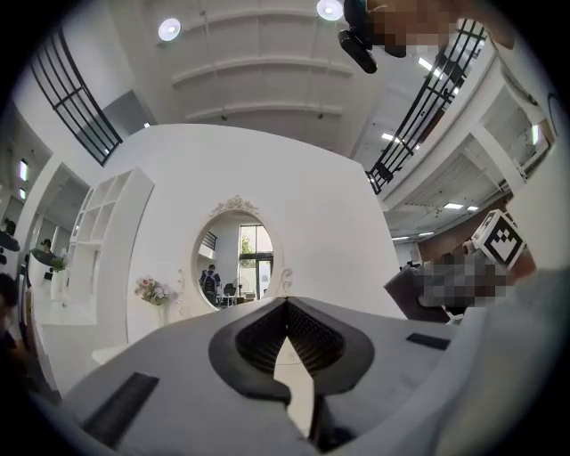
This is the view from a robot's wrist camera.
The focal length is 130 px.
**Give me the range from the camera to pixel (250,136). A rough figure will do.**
1167 mm

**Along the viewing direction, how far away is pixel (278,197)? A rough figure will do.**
847 mm

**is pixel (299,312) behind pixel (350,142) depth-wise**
no

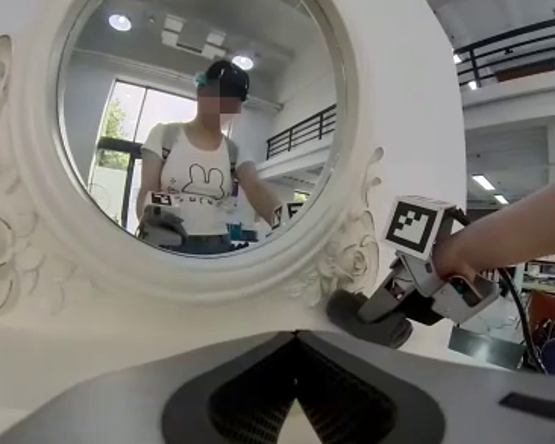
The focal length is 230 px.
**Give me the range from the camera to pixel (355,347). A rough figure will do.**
88 mm

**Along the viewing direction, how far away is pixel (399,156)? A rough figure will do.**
463 mm

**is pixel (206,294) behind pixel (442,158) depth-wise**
no

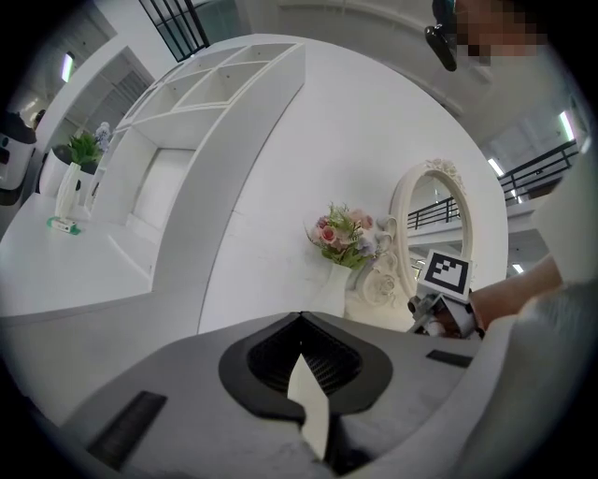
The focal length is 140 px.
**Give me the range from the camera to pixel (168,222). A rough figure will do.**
247 mm

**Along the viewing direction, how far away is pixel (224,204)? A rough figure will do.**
446 mm

